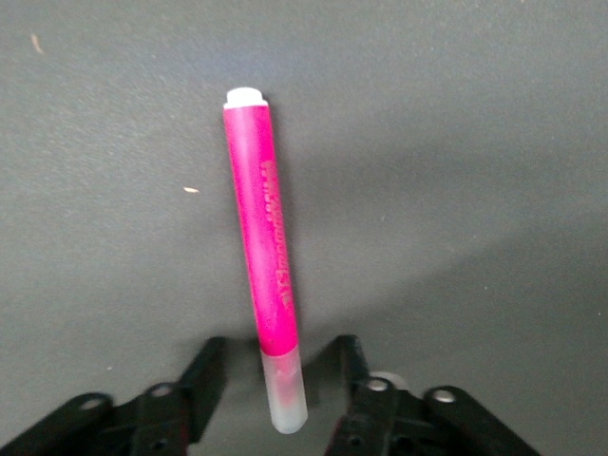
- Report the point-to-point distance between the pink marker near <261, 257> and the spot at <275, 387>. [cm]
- 5.5 centimeters.
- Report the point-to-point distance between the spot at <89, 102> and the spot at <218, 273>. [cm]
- 8.0 centimeters.
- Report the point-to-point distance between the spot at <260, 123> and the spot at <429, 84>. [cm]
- 6.4 centimeters.
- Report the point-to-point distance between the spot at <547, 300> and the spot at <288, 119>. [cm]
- 13.2 centimeters.
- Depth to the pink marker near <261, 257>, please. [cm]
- 13.8 centimeters.
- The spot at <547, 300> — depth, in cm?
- 15.6 centimeters.
